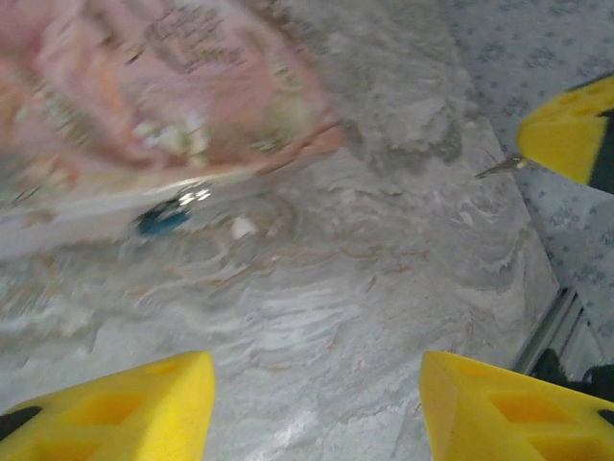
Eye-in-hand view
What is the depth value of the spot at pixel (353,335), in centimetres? 34.6 cm
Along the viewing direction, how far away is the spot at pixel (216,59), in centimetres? 22.6 cm
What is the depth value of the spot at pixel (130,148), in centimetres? 17.9 cm
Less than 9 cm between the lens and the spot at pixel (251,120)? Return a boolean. False
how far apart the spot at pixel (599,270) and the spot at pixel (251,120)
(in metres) 0.749 m
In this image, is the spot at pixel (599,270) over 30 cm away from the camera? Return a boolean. True
